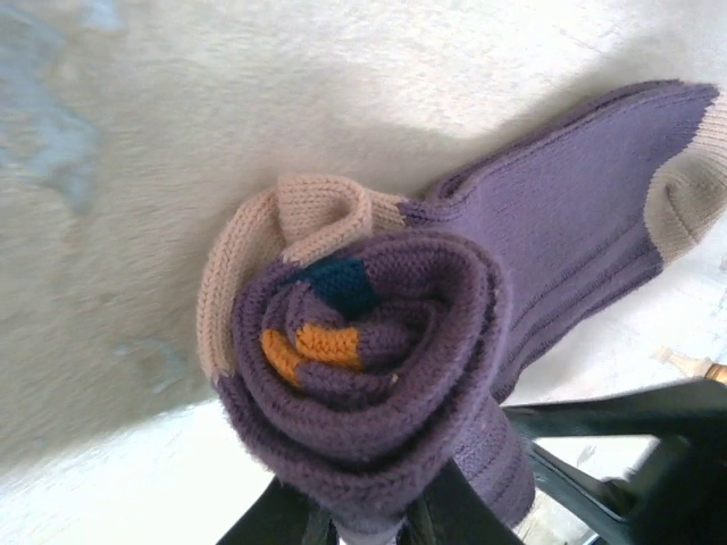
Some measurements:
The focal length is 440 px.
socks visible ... Yes.
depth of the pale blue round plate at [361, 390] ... Pale blue round plate not found.
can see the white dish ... No.
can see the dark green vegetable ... No.
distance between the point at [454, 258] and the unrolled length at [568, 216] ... 74 millimeters.
